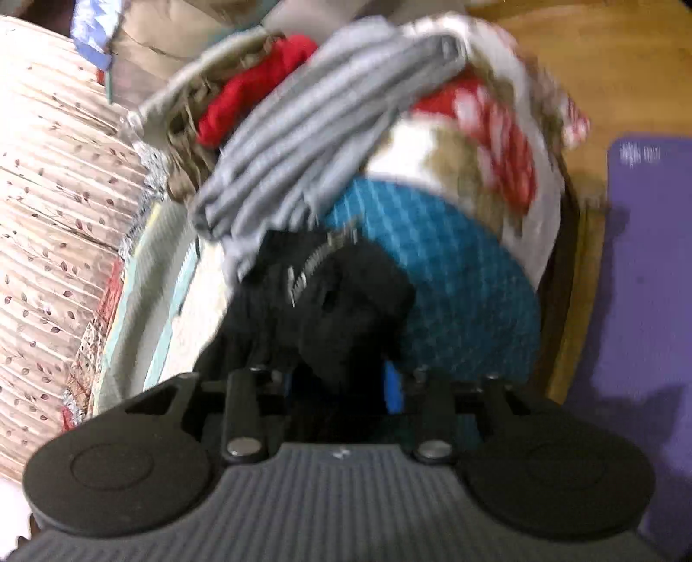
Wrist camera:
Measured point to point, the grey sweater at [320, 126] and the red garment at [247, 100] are 200 mm apart.
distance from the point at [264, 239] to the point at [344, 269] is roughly 82 mm
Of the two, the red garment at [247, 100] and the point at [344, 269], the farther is the red garment at [247, 100].
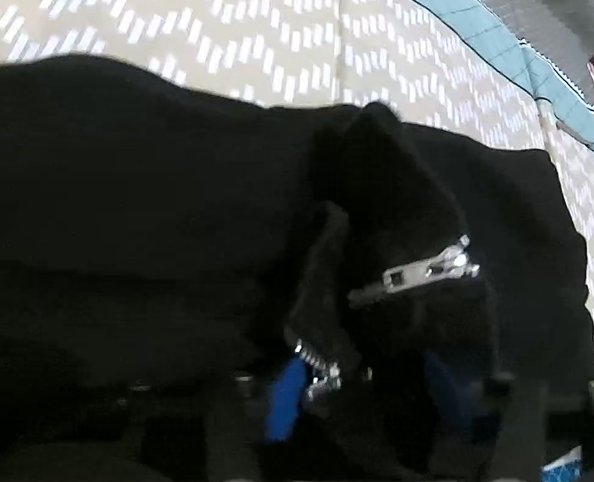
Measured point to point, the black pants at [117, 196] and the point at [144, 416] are 76 mm apart.
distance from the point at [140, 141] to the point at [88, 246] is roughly 40 mm
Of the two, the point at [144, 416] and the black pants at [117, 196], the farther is the black pants at [117, 196].
